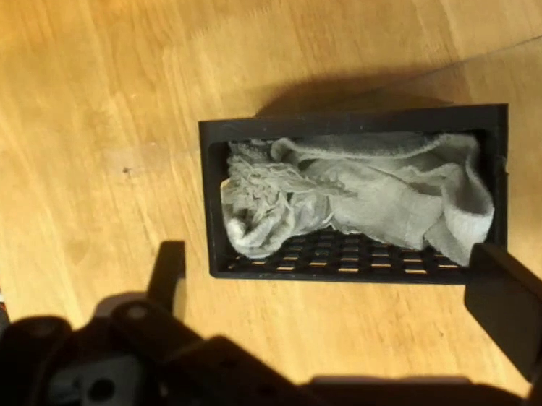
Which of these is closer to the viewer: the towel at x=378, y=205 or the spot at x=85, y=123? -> the towel at x=378, y=205
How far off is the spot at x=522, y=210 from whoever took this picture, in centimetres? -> 35.7cm
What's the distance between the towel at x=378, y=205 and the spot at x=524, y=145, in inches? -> 4.5in
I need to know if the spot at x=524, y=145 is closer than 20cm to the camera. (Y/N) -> N
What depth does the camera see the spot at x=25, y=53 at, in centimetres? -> 40.2cm
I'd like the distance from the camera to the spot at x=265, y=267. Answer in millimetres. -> 289mm
